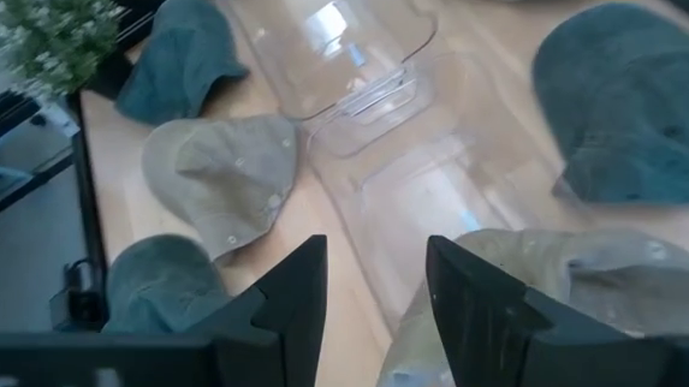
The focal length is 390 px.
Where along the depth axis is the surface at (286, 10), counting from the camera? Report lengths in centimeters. Around 57.6 centimeters
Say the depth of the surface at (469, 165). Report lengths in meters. Around 0.405 meters
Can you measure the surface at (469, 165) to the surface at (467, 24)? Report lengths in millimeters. Around 185 millimeters
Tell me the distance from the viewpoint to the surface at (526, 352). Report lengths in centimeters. Around 5.8 centimeters
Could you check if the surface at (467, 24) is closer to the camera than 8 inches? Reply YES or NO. NO
